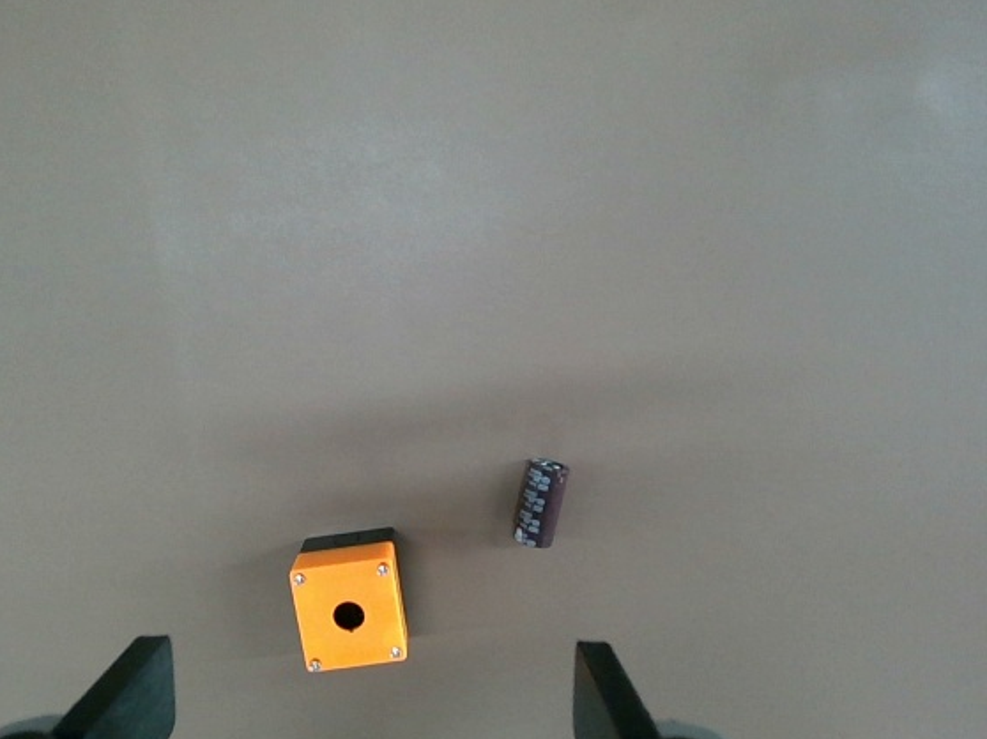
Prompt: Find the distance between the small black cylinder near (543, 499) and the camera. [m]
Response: I'd estimate 0.505 metres.

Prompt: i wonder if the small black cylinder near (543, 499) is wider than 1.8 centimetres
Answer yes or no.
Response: yes

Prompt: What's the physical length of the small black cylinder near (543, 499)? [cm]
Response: It's 6.6 centimetres long.

